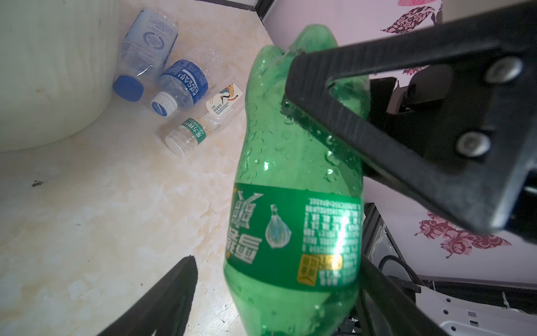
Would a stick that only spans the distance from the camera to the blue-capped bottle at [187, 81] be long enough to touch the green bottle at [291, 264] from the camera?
yes
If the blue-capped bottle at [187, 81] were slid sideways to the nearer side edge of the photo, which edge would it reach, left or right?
left
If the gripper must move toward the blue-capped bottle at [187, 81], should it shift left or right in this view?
left
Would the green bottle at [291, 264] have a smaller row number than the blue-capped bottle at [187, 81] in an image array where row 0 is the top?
no
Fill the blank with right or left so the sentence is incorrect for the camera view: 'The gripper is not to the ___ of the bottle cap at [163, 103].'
right
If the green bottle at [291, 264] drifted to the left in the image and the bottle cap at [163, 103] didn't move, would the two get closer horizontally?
yes
